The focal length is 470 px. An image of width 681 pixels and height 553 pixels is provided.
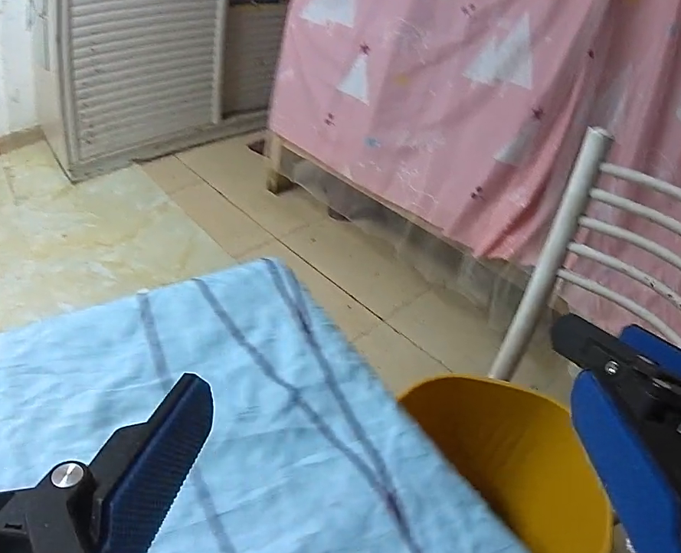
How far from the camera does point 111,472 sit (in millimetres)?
74

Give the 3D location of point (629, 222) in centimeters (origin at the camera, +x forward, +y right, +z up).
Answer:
(104.7, 74.3, 13.3)

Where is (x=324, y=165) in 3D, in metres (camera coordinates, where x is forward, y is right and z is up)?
(1.587, -0.058, 0.378)

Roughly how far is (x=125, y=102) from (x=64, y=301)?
0.921 m

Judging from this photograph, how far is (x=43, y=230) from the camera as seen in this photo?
1505 millimetres

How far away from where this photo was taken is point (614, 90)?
98.4cm

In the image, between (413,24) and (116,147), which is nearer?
(413,24)

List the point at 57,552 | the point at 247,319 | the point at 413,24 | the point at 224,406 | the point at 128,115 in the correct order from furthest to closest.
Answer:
the point at 128,115
the point at 413,24
the point at 247,319
the point at 224,406
the point at 57,552

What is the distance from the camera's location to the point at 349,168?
150.9 centimetres

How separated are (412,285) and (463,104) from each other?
616mm

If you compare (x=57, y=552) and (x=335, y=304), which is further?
(x=335, y=304)

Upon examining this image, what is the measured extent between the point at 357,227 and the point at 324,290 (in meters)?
0.367

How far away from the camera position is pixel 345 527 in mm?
205

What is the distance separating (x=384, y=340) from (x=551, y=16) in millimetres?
1005

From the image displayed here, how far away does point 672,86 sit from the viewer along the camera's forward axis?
87.2 cm

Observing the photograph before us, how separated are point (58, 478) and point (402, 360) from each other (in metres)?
1.257

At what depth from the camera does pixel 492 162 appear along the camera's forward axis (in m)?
1.172

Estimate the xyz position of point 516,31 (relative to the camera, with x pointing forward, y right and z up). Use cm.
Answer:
(105.6, 45.4, 64.4)

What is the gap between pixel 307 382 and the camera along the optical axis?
270 millimetres

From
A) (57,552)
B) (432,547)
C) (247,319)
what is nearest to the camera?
(57,552)

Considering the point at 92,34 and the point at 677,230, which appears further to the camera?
the point at 92,34

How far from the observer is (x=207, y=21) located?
1774 millimetres

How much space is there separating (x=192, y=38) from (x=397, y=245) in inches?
49.93
